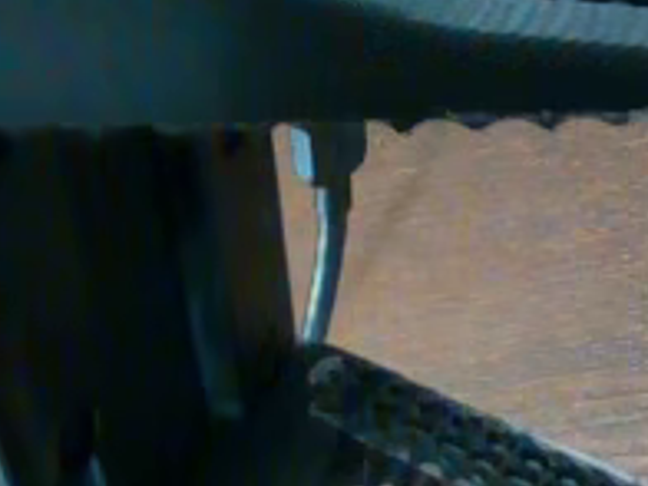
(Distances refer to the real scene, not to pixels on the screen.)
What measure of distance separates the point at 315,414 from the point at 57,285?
60 millimetres

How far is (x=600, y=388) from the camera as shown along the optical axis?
0.306 m

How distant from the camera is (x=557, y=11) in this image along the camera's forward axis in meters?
0.095

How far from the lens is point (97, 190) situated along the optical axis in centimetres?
13.2

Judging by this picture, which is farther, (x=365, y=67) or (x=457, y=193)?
(x=457, y=193)

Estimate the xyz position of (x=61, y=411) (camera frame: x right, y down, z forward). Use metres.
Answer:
(-0.028, 0.019, 0.129)

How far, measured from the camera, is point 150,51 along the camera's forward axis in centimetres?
9.4

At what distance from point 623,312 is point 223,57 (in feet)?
0.760

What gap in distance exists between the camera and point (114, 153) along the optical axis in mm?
136

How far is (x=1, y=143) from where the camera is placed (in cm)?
11.3

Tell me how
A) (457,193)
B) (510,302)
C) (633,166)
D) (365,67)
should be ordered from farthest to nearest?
(457,193), (510,302), (633,166), (365,67)

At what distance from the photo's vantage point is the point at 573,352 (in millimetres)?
315

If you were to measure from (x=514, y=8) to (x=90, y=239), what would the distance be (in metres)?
0.061

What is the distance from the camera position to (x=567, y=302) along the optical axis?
319 mm

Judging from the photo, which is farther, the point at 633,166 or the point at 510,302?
the point at 510,302

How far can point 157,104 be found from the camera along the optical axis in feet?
0.315

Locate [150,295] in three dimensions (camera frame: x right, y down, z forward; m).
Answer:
(-0.022, 0.007, 0.150)

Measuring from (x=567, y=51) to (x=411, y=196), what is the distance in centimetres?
29.2

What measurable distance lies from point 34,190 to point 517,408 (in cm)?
23.8

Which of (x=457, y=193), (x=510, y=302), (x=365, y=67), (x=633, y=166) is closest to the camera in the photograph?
(x=365, y=67)

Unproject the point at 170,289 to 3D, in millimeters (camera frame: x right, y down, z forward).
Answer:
(-20, 6, 156)

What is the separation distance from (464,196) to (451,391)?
0.065 meters
